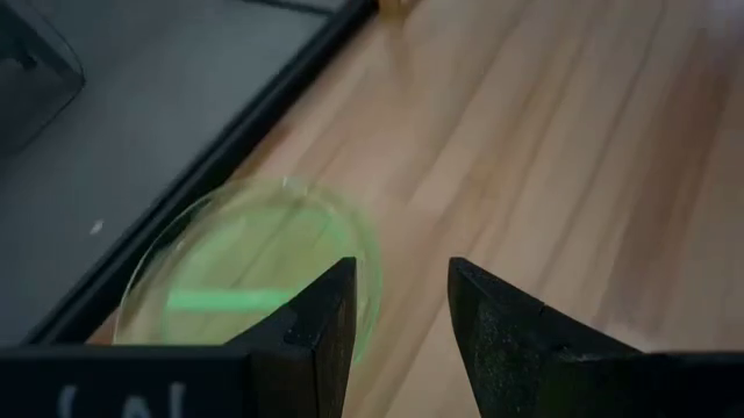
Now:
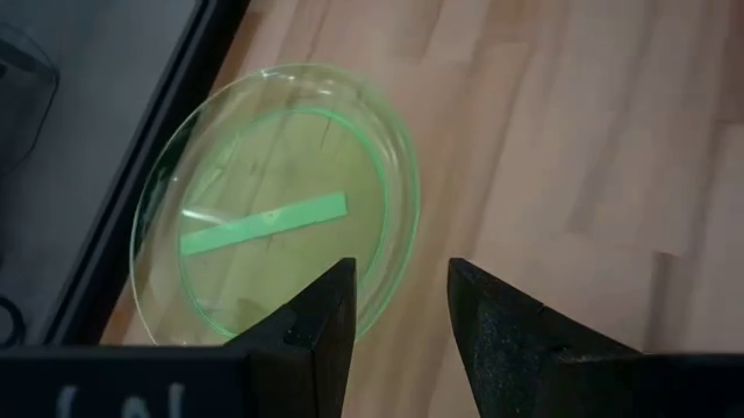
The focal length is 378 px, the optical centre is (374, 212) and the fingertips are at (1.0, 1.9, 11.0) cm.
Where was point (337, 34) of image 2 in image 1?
[347, 165]
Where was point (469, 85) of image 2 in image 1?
[438, 233]
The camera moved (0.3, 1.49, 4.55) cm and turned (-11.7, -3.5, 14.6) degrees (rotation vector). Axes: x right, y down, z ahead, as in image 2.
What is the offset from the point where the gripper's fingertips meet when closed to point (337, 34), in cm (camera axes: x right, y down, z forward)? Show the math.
Same point in image 1: (347, 165)
Lens distortion: small
Corrected for the turn = (347, 165) rotated by (11.7, 3.5, -14.6) degrees = (348, 90)
Disparity in y = 90 - 34 = 56 px
Pixels from centre = 90 - 212 = -122 px
Depth = (focal length * move down - pixels from centre * move ahead) / disparity = (378 * 1.49 - (-122) * 4.55) / 56 = (563.22 - (-555.1)) / 56 = 1118.32 / 56 = 20.0 cm
Right of the camera = (x - centre x) * depth / focal length = (337 - 374) * 20.0 / 378 = -2.0 cm
Down from the camera = (y - centre y) * depth / focal length = (34 - 212) * 20.0 / 378 = -9.4 cm
From the fingertips = (right, down, depth) - fingertips = (-2.0, -9.4, 20.0) - (1.0, 1.9, 11.0) = (-3.0, -11.3, 9.0) cm
Between the fingers? no
